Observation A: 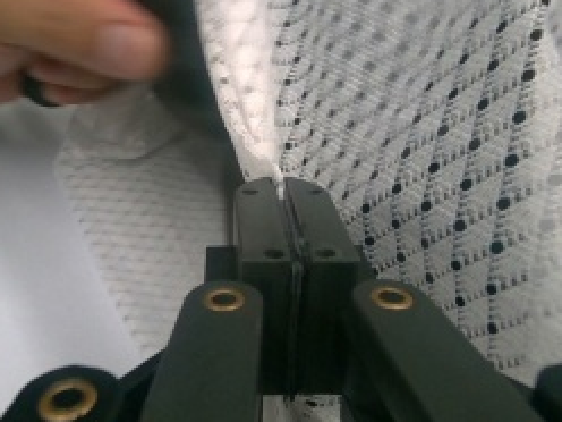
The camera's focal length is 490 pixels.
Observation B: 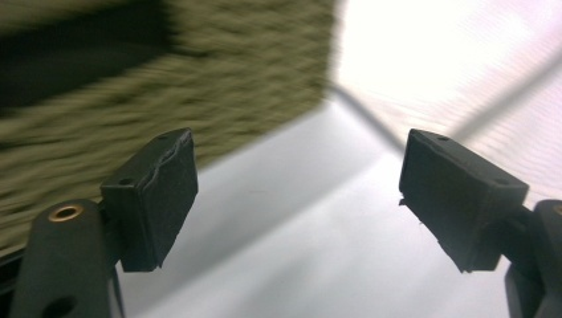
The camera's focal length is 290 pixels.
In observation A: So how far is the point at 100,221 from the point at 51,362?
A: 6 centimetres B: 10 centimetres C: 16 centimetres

A: 6 centimetres

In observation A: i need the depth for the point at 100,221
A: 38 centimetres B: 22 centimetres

B: 22 centimetres

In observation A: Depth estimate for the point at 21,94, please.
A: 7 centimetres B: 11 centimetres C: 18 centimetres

C: 18 centimetres

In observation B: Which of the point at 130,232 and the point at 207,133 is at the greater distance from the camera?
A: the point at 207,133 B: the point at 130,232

A: the point at 207,133

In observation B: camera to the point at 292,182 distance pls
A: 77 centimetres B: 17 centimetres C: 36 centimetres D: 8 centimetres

B: 17 centimetres

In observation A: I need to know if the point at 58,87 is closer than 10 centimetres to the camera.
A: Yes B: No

B: No

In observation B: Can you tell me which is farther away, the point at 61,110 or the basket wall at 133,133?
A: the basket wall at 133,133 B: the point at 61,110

A: the basket wall at 133,133

